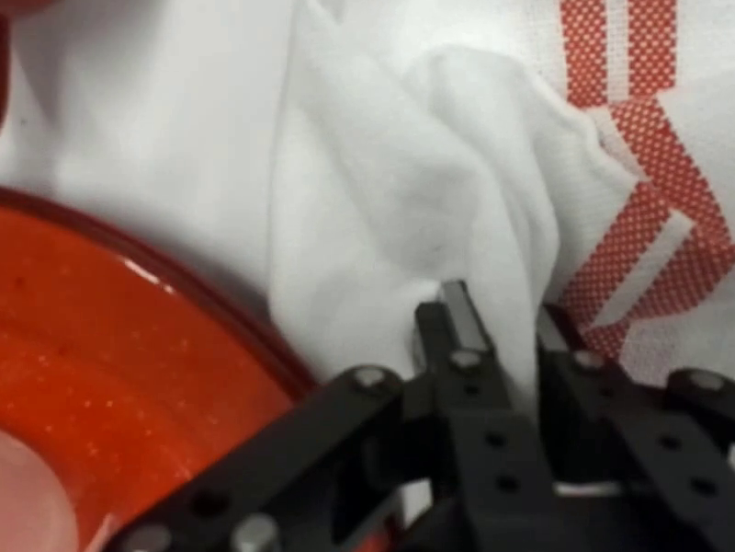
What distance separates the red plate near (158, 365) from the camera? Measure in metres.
0.171 metres
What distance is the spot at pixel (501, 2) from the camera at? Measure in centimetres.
15.7 centimetres
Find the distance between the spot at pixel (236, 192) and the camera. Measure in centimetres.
17.9 centimetres
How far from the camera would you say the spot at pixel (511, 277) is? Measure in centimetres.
15.1 centimetres
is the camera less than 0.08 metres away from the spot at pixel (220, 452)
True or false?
False
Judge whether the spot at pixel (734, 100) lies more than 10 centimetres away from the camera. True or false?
True
